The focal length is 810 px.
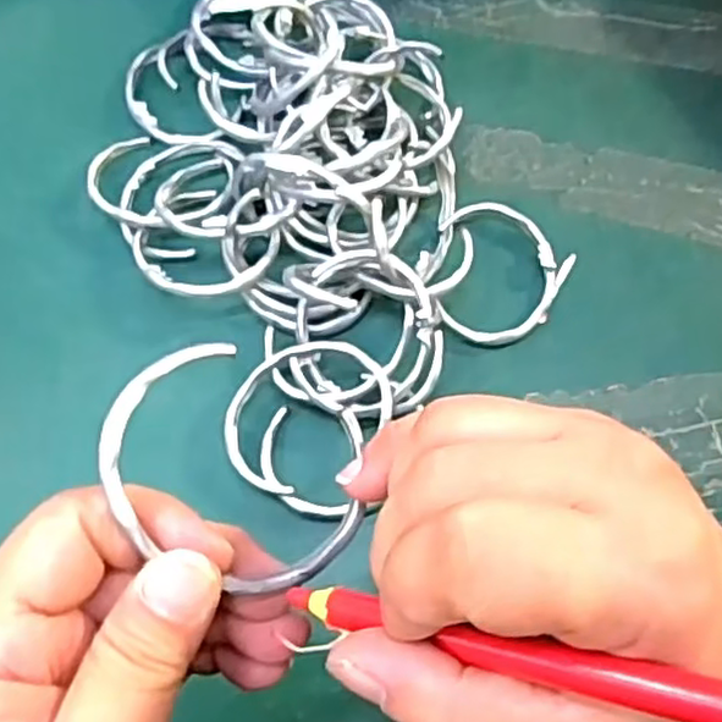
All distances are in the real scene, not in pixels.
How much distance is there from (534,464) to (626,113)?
28.4cm

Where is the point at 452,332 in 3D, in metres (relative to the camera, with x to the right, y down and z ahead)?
(0.041, -0.013, 0.348)

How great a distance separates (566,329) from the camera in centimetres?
35.3

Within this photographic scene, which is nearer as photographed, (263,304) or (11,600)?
(11,600)

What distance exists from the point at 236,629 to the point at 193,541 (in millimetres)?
33

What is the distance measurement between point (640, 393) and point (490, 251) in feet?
0.305

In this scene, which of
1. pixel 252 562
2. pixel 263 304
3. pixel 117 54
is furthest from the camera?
pixel 117 54

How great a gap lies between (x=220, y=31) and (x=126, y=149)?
0.083m

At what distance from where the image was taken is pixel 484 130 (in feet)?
1.289

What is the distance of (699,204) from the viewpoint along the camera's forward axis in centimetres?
37.0

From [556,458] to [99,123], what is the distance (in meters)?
0.323

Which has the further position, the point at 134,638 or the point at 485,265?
the point at 485,265

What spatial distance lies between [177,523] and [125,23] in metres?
0.330

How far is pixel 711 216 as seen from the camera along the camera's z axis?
368 mm

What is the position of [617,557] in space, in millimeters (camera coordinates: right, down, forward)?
(47, 36, 148)

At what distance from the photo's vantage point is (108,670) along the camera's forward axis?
0.184 m

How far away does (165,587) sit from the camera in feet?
0.628

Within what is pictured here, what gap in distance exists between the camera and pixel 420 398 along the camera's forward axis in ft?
1.094

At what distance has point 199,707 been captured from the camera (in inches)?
11.82

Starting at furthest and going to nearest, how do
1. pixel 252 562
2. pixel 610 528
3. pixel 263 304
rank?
pixel 263 304 > pixel 252 562 > pixel 610 528

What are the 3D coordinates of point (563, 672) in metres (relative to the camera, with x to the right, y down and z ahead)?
(0.041, 0.062, 0.165)

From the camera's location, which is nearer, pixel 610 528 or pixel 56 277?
pixel 610 528

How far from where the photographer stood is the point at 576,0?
16.59 inches
